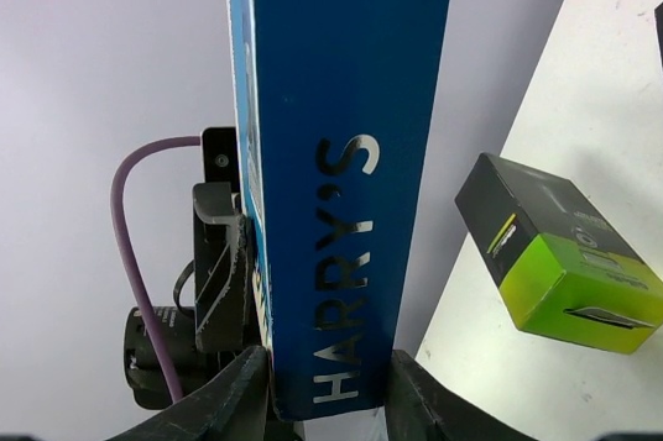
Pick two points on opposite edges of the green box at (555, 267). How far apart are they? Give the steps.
Real size ≈ 19.9 cm
Opposite edges: (470, 173), (632, 352)
Size in the image = sqrt((632 - 470)^2 + (352 - 173)^2) = 241 px
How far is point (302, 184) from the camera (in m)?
0.096
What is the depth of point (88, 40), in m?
0.520
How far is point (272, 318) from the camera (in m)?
0.115
